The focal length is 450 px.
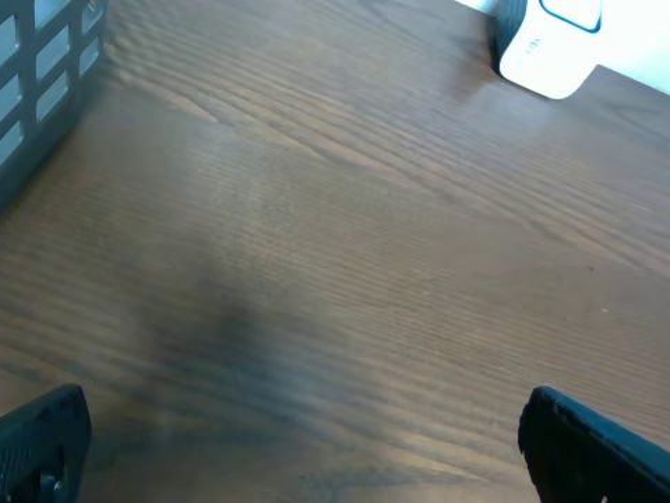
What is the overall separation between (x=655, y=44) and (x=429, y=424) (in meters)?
0.616

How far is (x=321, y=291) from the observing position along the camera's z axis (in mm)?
245

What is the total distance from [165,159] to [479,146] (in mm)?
258

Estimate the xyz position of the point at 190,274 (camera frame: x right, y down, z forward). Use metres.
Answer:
(-0.072, 0.011, 0.219)

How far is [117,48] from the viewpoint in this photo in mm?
285

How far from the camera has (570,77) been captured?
465 millimetres

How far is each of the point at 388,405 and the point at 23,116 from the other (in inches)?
8.01

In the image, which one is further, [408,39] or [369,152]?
[408,39]

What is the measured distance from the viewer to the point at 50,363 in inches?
6.82

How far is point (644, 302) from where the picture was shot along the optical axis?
35.5 centimetres

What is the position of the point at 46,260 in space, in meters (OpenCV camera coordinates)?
(-0.130, 0.004, 0.194)

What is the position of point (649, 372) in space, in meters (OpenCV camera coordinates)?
(0.207, 0.080, 0.312)

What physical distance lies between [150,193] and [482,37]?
17.21 inches

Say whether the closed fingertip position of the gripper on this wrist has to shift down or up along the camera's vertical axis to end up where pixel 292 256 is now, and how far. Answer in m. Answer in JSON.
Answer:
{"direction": "up", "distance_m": 0.031}

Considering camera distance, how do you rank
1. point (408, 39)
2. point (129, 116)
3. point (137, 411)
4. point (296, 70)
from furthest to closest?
point (408, 39), point (296, 70), point (129, 116), point (137, 411)

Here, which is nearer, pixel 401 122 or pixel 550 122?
pixel 401 122

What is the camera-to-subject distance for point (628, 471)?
69mm

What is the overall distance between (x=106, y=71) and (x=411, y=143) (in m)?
0.217

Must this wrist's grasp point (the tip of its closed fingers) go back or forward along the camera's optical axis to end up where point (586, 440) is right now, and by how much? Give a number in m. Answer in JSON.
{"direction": "back", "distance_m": 0.017}

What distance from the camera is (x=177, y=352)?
0.196m

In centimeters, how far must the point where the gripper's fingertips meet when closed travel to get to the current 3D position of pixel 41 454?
4.8

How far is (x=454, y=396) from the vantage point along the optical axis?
242 millimetres

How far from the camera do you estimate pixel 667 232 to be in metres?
0.430

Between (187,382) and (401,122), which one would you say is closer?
(187,382)

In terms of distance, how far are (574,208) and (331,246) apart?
23.9 cm

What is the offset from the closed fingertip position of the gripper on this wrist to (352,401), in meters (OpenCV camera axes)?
(0.016, 0.038, 0.123)

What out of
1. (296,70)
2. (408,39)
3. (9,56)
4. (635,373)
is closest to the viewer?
(9,56)
